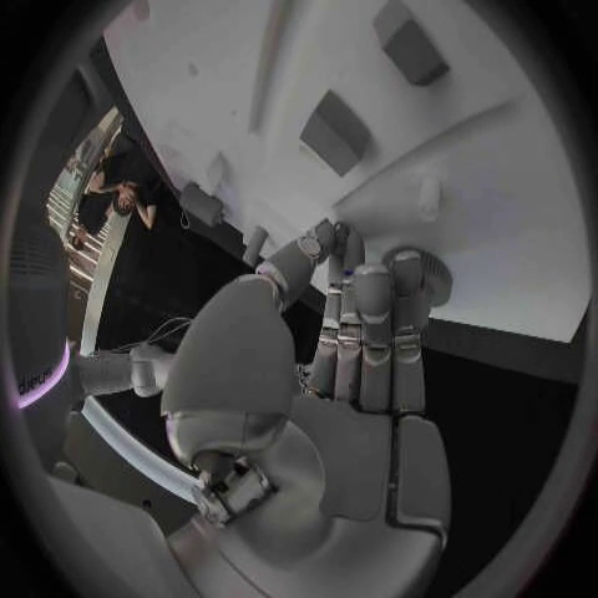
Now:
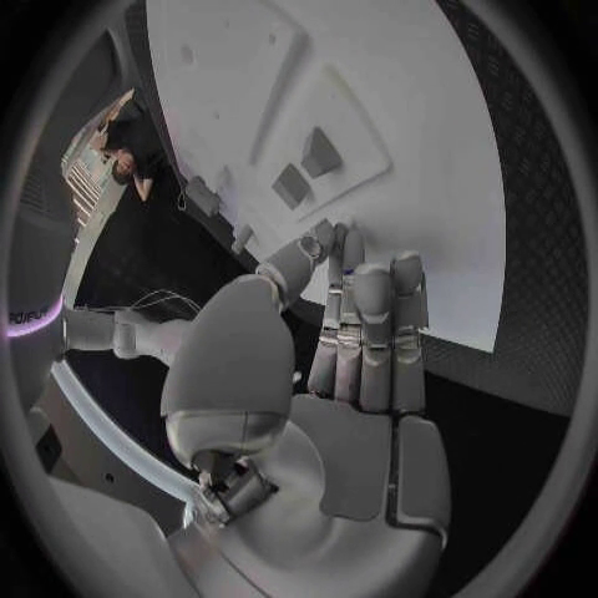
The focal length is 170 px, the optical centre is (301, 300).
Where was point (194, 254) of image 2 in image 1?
[208, 271]
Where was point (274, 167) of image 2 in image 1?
[294, 120]
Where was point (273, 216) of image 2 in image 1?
[293, 206]
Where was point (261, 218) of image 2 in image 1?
[275, 214]
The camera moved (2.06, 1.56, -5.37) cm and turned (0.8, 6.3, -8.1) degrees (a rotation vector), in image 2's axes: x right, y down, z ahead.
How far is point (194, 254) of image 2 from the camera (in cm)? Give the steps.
In image 1: (208, 271)
Lens distortion: too large to triangulate
Estimated depth ≈ 148.0 cm
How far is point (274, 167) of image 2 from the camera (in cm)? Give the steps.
In image 1: (294, 120)
Lens distortion: too large to triangulate
Estimated depth ≈ 12.0 cm
